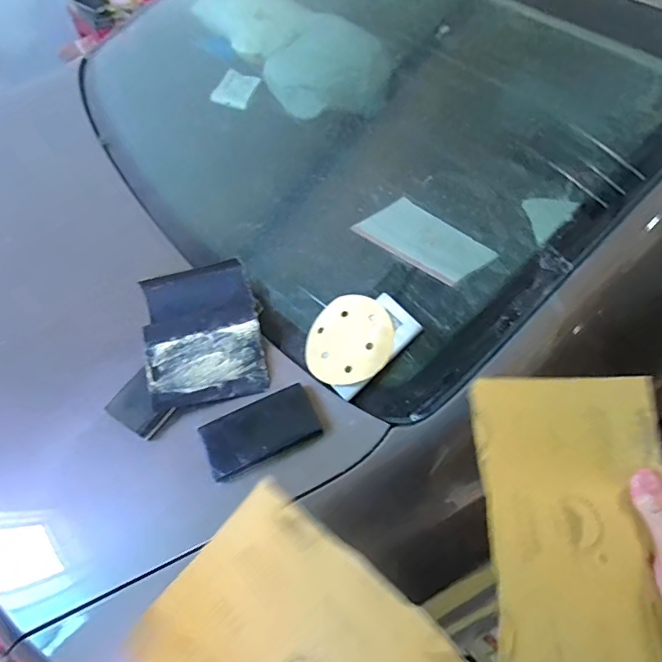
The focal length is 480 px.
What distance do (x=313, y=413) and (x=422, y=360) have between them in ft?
0.523

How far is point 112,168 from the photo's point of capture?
3.307ft

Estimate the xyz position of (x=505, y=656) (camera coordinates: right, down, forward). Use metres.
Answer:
(0.115, 0.216, 0.312)

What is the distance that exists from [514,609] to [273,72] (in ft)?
3.840

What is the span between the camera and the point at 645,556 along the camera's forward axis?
341mm

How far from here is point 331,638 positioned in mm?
333

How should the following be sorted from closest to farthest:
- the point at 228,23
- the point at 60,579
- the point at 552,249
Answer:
the point at 552,249, the point at 60,579, the point at 228,23

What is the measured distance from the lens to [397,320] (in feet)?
2.073

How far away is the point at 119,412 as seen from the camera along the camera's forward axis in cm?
62.0

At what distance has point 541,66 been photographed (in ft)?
2.599

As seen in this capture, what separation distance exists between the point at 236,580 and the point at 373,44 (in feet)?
3.422

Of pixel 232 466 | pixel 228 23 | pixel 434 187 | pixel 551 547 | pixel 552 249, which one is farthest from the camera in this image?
pixel 228 23

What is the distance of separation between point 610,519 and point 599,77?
2.345 feet

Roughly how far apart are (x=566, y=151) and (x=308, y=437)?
560 mm

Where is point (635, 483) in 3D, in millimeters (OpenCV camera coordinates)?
(233, 117, 359)

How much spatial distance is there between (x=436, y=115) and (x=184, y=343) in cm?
55.6

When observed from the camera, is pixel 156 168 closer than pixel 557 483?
No

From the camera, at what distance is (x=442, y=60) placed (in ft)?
2.800

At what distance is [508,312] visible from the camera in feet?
2.050

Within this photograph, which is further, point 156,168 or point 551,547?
point 156,168

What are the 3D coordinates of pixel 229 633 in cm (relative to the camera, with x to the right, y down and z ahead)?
(-7.1, 21.1, 33.5)

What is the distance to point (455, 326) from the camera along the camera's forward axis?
2.095 feet

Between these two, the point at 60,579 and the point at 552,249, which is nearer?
the point at 552,249
